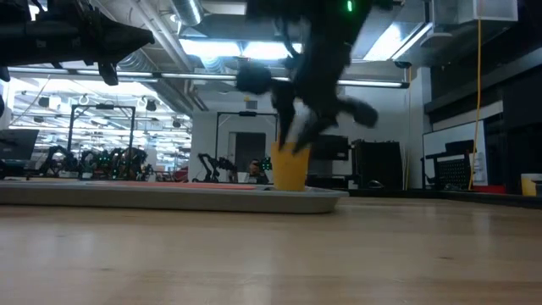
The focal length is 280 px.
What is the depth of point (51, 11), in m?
0.384
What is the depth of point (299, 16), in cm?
31.3
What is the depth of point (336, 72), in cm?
31.8
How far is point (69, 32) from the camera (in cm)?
38.1
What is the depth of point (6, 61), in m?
0.374
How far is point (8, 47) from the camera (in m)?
0.363
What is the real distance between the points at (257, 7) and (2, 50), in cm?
34.6
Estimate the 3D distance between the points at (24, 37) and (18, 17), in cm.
4.9
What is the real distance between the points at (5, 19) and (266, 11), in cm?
37.6
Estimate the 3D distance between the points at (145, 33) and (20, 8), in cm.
16.1
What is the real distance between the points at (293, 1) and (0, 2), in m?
0.391
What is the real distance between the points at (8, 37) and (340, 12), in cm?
42.2
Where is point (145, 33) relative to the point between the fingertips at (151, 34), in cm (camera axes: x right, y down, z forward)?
-0.5, 0.3, -1.0
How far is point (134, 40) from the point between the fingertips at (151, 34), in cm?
3.1
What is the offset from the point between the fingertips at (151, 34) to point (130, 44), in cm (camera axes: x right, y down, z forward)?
-2.7, 2.0, -1.0
